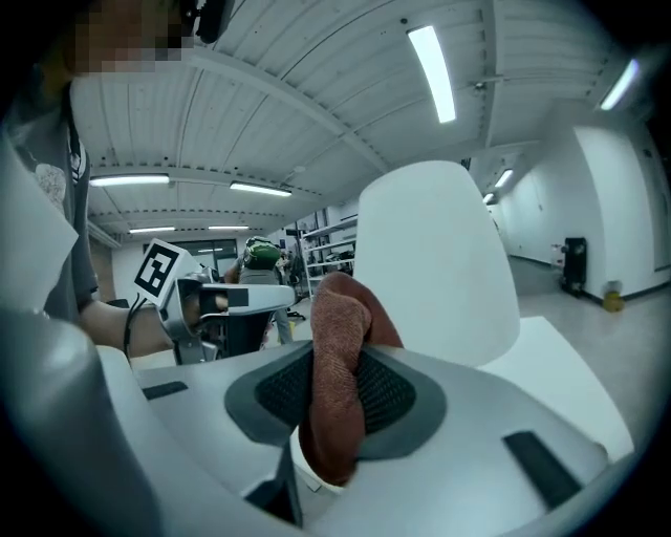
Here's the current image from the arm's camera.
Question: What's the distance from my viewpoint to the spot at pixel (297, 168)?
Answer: 2307 mm.

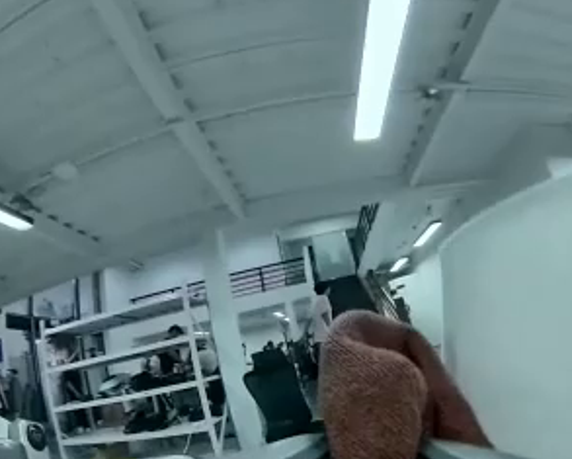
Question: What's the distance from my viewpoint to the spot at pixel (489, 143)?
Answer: 2831 mm.

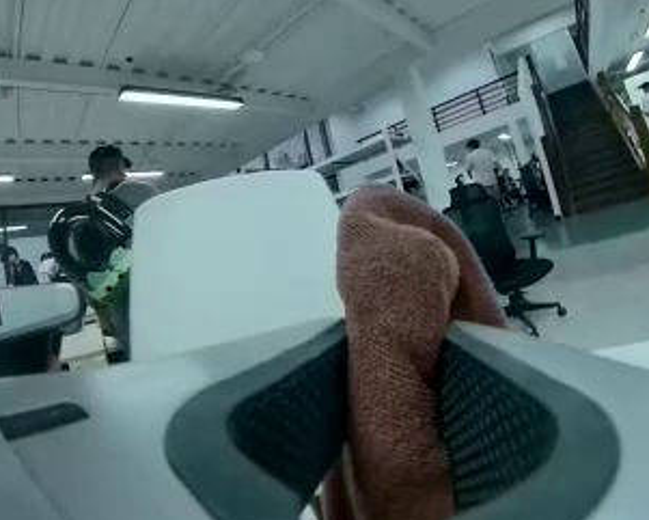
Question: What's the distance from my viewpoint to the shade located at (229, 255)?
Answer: 188 mm.

